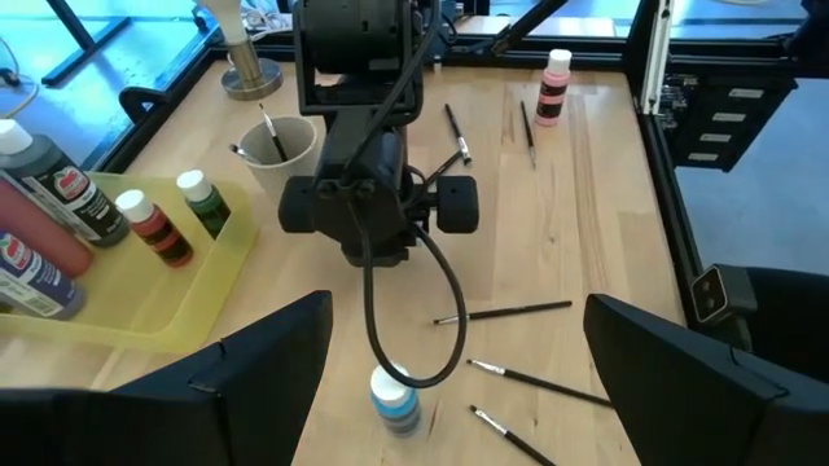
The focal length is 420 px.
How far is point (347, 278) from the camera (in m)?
0.46
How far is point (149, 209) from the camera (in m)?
0.42
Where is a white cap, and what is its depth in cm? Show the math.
Pixel: (194, 185)
Endpoints: (185, 172), (204, 199)
Span in pixels = sqrt((204 - 185)^2 + (199 - 172)^2) = 33 px
Physical span: about 3.2 cm
Depth = focal length * physical span / span in pixels = 420 * 3.2 / 33 = 40.7 cm
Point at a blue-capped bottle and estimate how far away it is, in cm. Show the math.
Pixel: (395, 400)
Endpoints: (377, 410), (414, 390)
Span in pixels = sqrt((414 - 377)^2 + (410 - 390)^2) = 42 px
Physical span: about 3.1 cm
Depth = focal length * physical span / span in pixels = 420 * 3.1 / 42 = 31.0 cm
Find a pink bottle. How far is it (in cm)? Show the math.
Pixel: (557, 73)
Endpoints: (544, 124), (563, 49)
Span in pixels = sqrt((563 - 544)^2 + (124 - 49)^2) = 77 px
Physical span: about 10.1 cm
Depth = focal length * physical span / span in pixels = 420 * 10.1 / 77 = 55.1 cm
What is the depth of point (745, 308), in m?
0.36
